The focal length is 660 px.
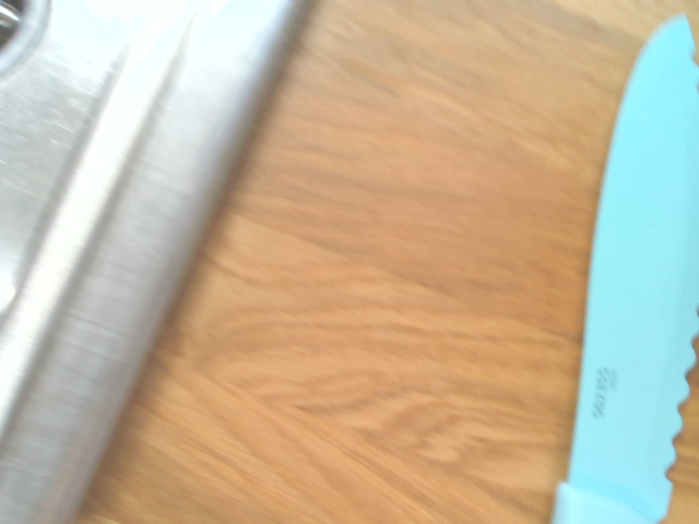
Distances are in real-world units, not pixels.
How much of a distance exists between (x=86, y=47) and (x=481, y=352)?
0.468ft

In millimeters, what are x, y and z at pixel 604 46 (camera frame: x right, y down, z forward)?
(75, -62, 197)

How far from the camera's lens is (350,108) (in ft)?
0.637

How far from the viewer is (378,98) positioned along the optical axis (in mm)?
194

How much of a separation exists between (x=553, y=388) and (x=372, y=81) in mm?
104

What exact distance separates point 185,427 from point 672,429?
141mm

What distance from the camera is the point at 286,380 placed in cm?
19.1

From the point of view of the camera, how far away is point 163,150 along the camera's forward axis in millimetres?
187

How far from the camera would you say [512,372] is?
195mm

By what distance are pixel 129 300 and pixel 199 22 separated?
8.1 centimetres

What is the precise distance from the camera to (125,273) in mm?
185

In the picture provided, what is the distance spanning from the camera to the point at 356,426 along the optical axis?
19.2cm

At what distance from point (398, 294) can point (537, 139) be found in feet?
0.202

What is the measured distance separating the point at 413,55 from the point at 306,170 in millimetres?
46

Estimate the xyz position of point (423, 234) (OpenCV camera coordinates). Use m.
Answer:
(0.021, -0.007, 0.195)

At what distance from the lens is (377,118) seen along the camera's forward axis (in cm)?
19.5

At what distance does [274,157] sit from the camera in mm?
193

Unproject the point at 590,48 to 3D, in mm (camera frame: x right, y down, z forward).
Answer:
(70, -61, 197)
